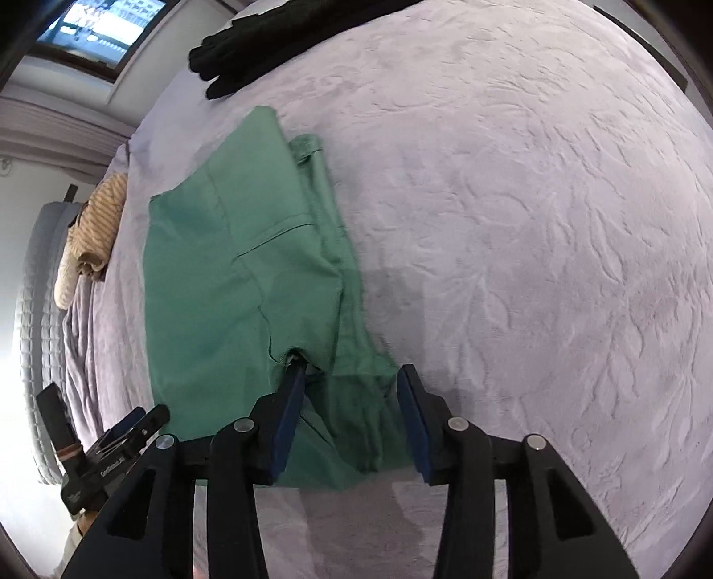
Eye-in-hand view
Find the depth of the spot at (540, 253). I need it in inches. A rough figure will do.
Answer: About 5 in from the camera.
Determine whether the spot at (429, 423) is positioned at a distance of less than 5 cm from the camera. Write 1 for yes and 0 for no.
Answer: 0
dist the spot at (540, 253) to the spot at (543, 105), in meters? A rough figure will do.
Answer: I'd say 0.12 m.
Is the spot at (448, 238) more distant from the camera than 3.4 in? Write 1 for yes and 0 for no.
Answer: 1
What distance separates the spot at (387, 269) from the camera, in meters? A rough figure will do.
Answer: I'd estimate 0.18 m.
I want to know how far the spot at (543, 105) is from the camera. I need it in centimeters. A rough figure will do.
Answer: The depth is 12 cm.
